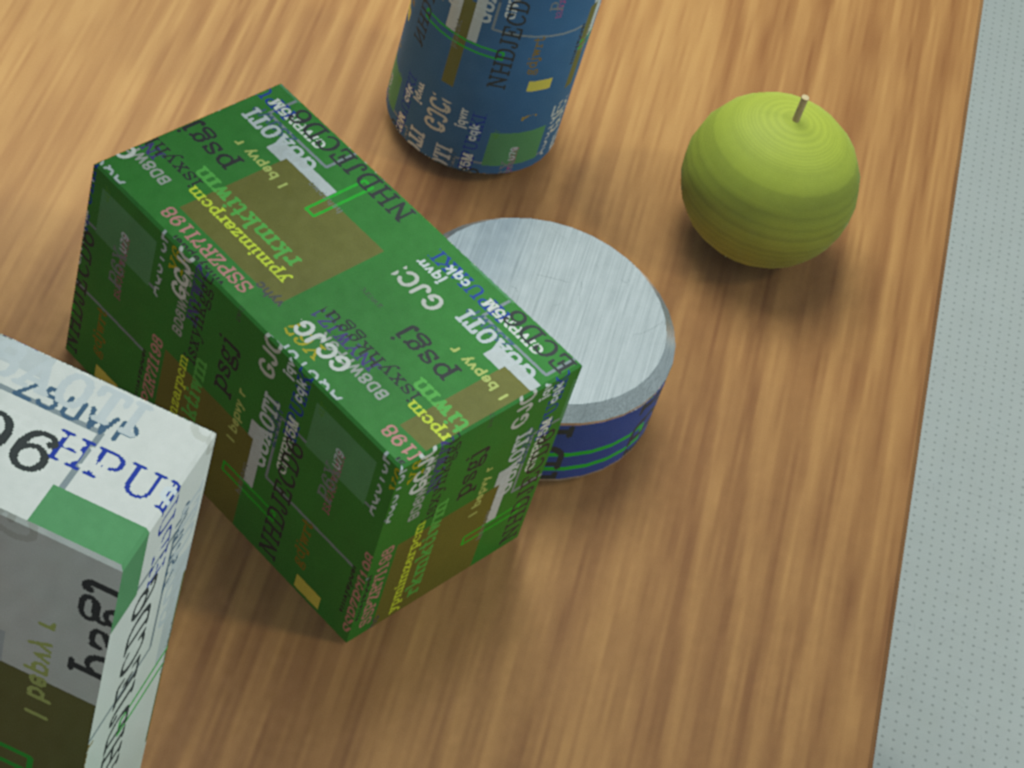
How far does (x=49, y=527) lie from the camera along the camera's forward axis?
472 mm

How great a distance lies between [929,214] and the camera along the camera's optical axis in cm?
88.8

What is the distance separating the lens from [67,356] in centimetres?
75.0

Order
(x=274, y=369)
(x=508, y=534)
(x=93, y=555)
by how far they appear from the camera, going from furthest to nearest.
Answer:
(x=508, y=534), (x=274, y=369), (x=93, y=555)

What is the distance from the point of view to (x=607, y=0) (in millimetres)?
926

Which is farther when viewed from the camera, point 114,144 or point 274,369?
point 114,144

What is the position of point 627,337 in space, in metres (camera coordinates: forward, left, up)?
(0.761, -0.035, 0.014)

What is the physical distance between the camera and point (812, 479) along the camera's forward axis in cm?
78.8

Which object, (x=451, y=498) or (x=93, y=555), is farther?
(x=451, y=498)

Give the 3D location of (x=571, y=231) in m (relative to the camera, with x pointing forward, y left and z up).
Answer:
(0.786, -0.019, 0.048)

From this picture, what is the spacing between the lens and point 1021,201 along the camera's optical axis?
2.376 m

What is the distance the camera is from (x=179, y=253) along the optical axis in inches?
26.86

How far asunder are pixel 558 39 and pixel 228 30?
0.131 m

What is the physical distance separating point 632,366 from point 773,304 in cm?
10.1

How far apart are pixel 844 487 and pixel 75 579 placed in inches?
14.34

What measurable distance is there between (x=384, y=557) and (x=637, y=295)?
141 mm

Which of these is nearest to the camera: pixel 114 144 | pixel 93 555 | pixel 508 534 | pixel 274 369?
pixel 93 555

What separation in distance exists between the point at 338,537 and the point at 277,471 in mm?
26

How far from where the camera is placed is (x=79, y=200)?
794mm

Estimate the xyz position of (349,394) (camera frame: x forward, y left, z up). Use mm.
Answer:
(660, 43, -3)

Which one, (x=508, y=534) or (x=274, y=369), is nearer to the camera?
(x=274, y=369)

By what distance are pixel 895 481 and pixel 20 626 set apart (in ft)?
1.226

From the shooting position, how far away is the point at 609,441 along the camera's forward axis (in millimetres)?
753
